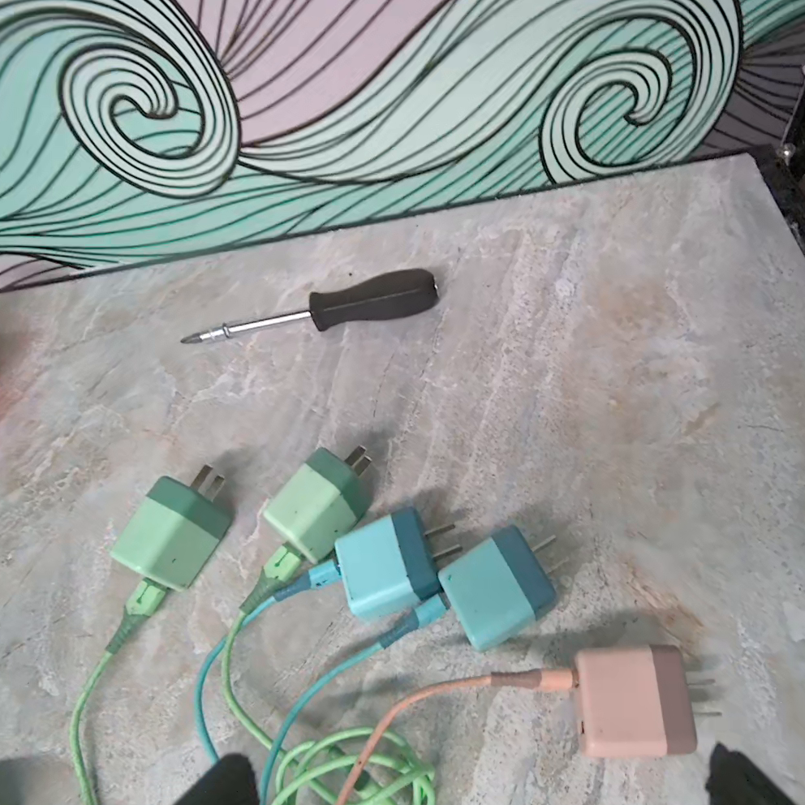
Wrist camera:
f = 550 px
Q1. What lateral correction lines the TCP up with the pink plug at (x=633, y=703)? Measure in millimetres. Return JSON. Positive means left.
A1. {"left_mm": -67}

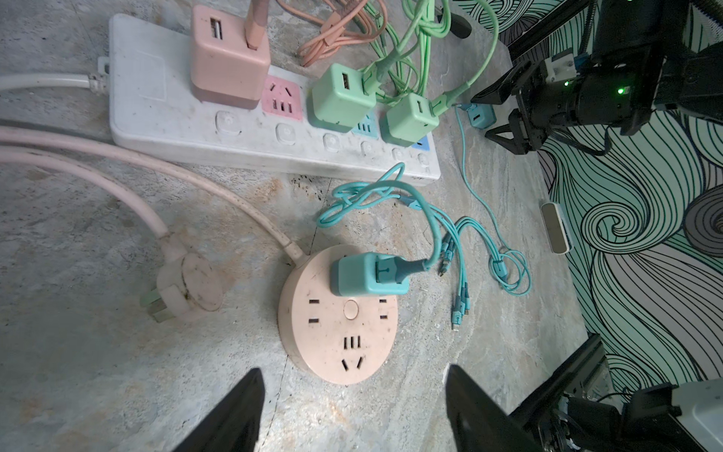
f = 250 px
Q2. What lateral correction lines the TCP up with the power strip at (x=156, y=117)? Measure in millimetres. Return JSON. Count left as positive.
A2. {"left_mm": 118}

